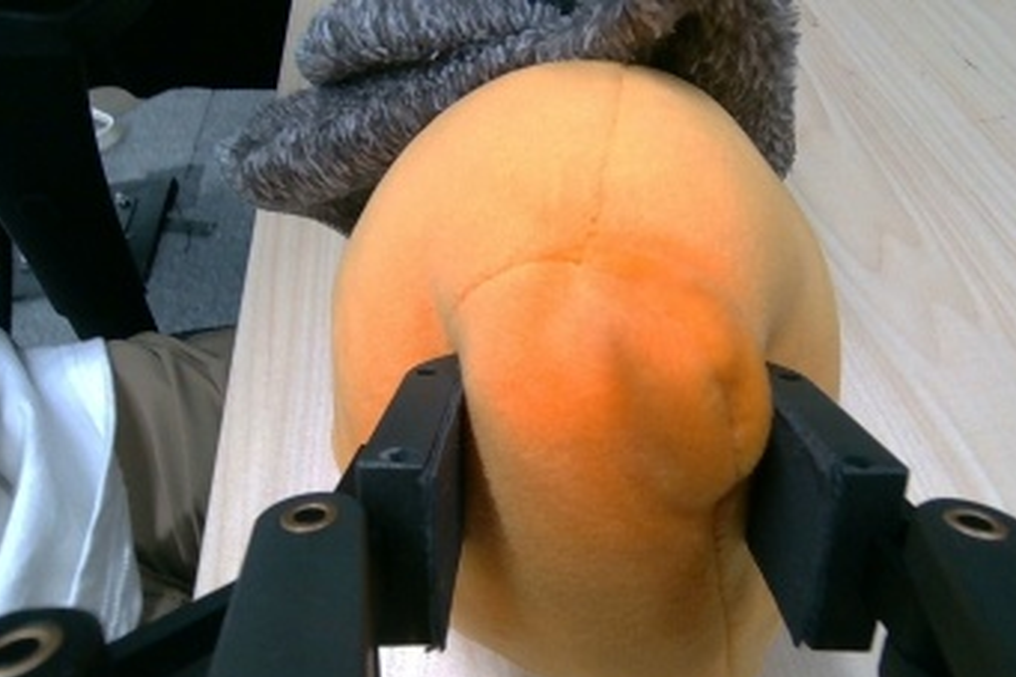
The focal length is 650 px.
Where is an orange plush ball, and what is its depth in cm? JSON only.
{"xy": [582, 249], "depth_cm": 8.4}
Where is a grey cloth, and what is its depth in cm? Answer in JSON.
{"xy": [394, 55], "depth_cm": 14.3}
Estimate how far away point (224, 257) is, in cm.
124.4
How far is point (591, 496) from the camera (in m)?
0.080
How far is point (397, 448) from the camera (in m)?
0.071
